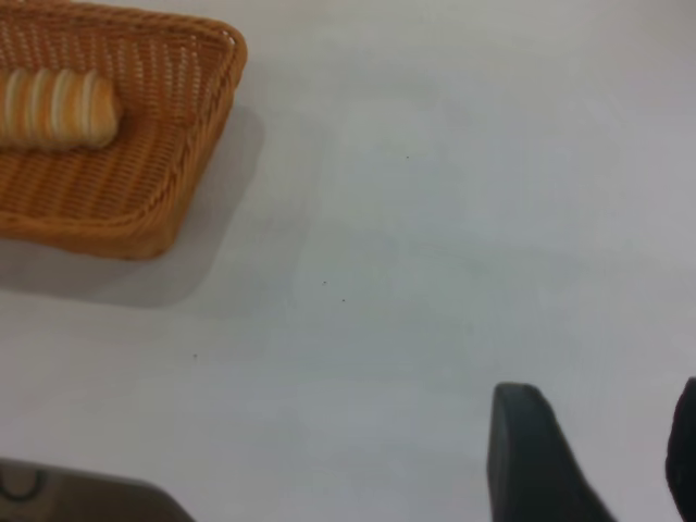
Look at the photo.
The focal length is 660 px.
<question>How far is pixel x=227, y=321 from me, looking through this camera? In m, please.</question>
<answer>approx. 0.463 meters</answer>
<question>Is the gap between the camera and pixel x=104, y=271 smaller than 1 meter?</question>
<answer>yes</answer>
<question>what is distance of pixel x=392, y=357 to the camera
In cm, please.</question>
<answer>approx. 44.9 centimeters</answer>
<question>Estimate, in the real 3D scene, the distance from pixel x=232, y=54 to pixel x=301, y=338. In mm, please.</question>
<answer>approx. 207 millimeters</answer>
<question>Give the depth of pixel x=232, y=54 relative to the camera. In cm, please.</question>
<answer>approx. 47.2 centimeters</answer>
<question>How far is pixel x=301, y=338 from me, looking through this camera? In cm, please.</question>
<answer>approx. 45.6 centimeters</answer>
